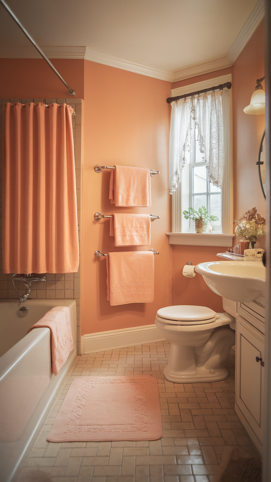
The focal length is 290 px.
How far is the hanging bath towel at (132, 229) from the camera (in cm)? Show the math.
Edges: (110, 229), (150, 229)
Physical size ≈ 32.4 cm
Size in pixels = 150 - 110 = 40 px
Distance from the camera = focal length * physical size / size in pixels = 290 * 32.4 / 40 = 234.9 cm
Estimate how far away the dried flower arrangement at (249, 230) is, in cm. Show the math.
Edges: (233, 220), (254, 246)
Physical size ≈ 21.7 cm
Size in pixels = sqrt((254 - 233)^2 + (246 - 220)^2) = 33 px
Distance from the camera = focal length * physical size / size in pixels = 290 * 21.7 / 33 = 190.7 cm
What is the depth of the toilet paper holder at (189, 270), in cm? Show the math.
Edges: (189, 261), (189, 277)
Physical size ≈ 14.1 cm
Size in pixels = 277 - 261 = 16 px
Distance from the camera = focal length * physical size / size in pixels = 290 * 14.1 / 16 = 255.6 cm
